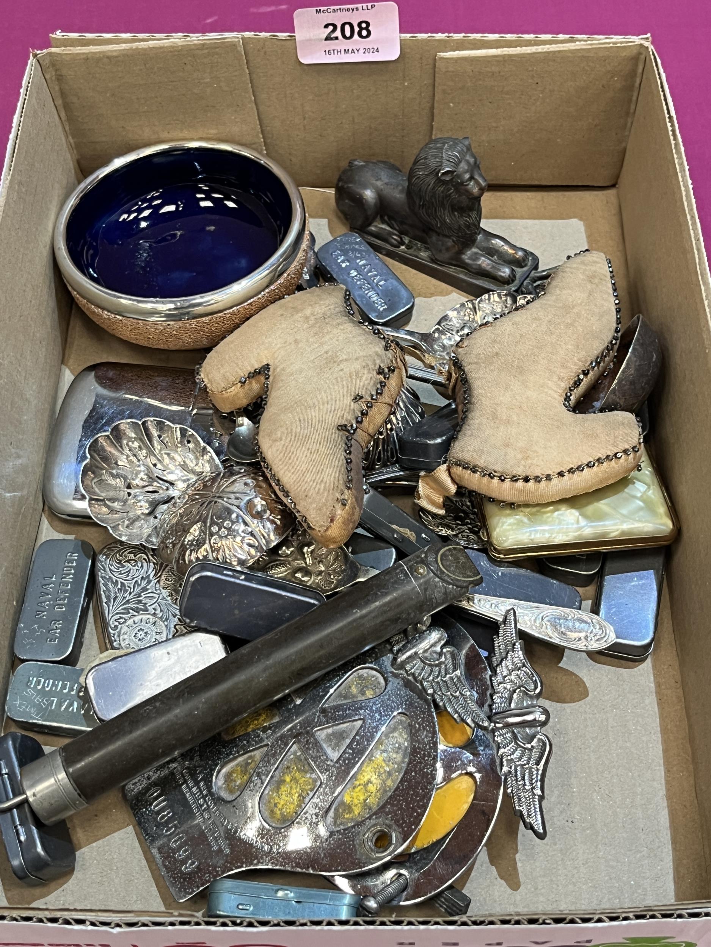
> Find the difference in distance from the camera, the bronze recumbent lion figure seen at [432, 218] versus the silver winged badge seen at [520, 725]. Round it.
12 centimeters more distance.
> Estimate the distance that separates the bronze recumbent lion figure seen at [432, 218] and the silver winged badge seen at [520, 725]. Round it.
My estimate is 26 centimeters.
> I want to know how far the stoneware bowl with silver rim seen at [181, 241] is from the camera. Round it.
Around 71 centimeters.
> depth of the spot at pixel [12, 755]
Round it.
I'd say 56 centimeters.
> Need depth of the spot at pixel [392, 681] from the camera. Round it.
Maybe 58 centimeters.
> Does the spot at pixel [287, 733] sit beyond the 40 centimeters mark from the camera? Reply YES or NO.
YES.
